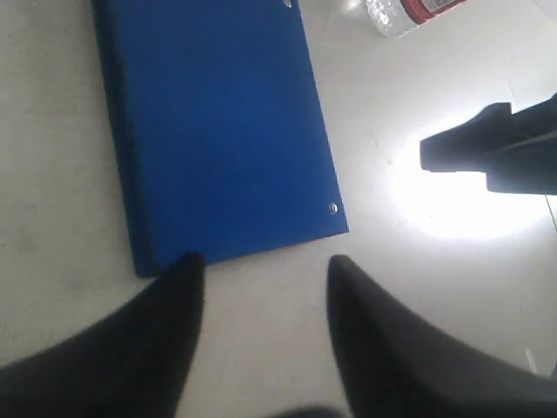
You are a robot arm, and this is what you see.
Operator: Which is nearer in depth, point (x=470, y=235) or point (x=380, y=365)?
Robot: point (x=380, y=365)
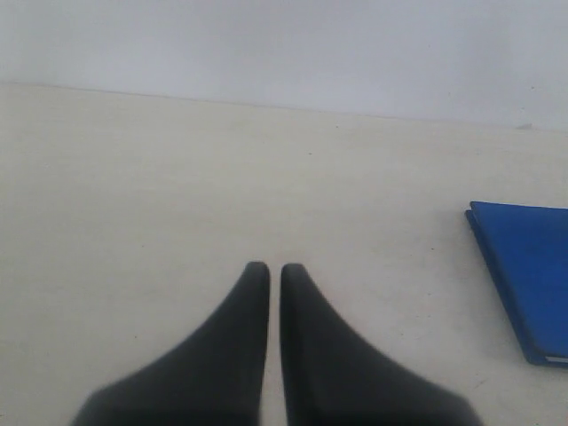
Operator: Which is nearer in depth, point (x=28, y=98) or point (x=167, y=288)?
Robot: point (x=167, y=288)
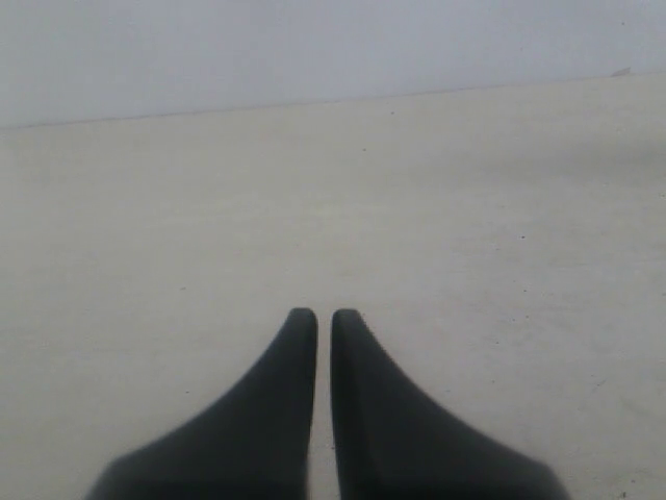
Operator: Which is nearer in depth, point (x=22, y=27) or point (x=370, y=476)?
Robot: point (x=370, y=476)
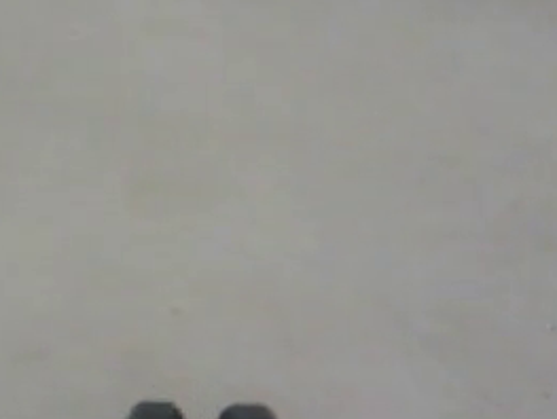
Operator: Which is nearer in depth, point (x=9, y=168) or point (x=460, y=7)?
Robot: point (x=9, y=168)
